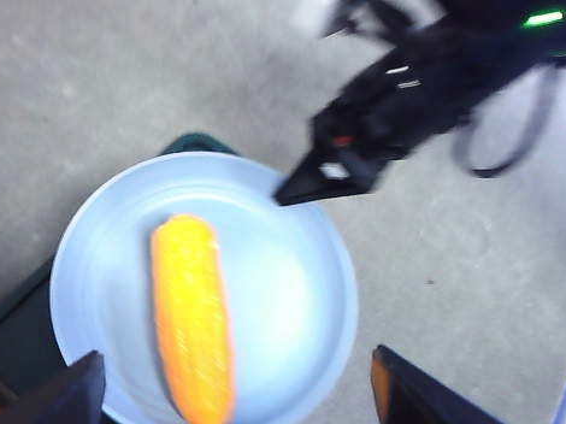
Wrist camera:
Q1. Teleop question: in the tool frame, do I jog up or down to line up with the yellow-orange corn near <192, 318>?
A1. down

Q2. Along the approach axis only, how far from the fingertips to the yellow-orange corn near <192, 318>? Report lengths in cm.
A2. 19.6 cm

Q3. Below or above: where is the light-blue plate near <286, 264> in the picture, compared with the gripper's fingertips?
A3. above

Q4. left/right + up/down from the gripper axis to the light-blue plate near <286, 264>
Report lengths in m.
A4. 0.033 m to the right / 0.093 m down

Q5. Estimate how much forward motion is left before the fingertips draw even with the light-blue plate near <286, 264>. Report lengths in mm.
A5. 266 mm

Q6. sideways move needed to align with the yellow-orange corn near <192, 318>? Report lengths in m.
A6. 0.031 m to the left

